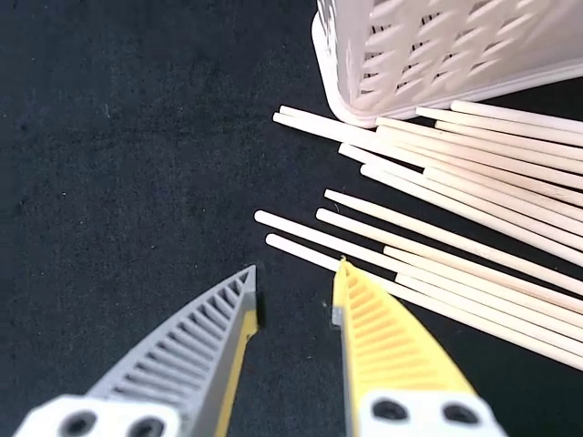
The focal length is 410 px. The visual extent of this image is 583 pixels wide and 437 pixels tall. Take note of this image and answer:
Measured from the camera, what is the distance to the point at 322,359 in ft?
0.64

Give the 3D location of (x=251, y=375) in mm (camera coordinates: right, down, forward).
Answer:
(-14, 77, 197)

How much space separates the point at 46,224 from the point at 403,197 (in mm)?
185

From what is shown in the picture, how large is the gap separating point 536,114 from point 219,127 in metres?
0.15

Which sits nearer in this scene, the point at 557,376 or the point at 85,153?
the point at 557,376

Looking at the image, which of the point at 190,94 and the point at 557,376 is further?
the point at 190,94

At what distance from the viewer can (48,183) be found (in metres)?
0.23

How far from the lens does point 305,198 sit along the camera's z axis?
206mm

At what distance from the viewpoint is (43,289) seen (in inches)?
8.52

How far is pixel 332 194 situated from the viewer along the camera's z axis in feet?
0.67

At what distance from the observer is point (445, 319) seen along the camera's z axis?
0.19 metres

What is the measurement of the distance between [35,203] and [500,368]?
24.5 centimetres

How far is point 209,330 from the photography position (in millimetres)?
107

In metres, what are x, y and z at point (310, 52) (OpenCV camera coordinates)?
(0.015, -0.084, 0.217)

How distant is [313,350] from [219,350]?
106 millimetres

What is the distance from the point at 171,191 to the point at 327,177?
0.265 feet

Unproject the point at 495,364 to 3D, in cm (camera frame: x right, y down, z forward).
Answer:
(9.5, 6.8, 18.5)

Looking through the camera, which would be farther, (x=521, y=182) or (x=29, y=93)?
(x=29, y=93)

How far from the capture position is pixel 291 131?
21.2 centimetres

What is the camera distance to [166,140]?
220 mm

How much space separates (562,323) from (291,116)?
0.513 feet
